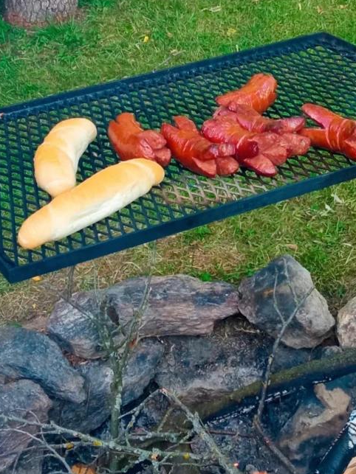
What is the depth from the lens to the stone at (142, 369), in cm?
294.5
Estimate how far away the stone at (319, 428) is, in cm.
275.0
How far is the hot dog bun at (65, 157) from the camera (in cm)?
215.2
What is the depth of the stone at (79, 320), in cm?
290.0
